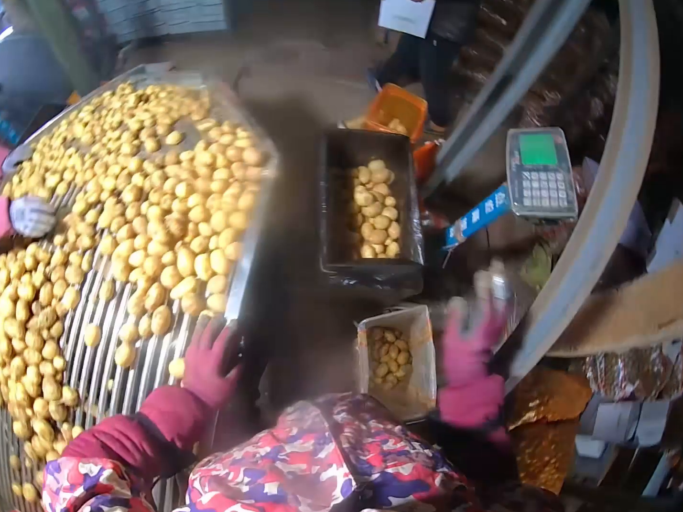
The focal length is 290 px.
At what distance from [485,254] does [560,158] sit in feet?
4.257

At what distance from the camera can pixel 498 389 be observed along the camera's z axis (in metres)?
0.356

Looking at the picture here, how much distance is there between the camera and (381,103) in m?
1.235

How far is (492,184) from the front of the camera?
141.1cm

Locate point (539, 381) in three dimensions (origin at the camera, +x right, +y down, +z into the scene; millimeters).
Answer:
(1022, 619, 1132)

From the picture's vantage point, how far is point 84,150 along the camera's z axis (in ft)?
1.870

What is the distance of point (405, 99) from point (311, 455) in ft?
4.361

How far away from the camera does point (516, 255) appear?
1.538m

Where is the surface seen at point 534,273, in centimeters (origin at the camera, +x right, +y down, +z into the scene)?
(111.4, 9.9, 141.2)

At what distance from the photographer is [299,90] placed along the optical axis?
2.014 metres

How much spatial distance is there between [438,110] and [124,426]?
2084mm

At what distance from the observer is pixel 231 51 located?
166.2 cm

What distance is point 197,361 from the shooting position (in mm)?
403

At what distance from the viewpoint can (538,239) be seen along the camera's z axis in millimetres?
1412

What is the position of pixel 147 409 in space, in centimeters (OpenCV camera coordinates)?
(-27.1, 22.7, 31.2)
